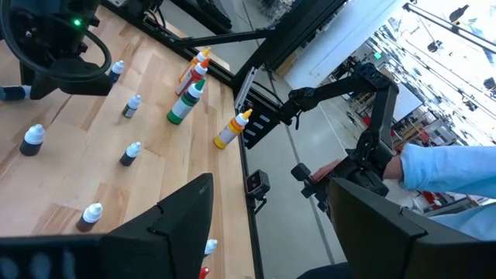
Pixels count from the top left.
Distance from the jaw tips to the white cap seen at (35, 134) along the approach axis (m)? Answer: about 0.177 metres
Align with the white cap seen at (35, 134): left or right? Answer: left
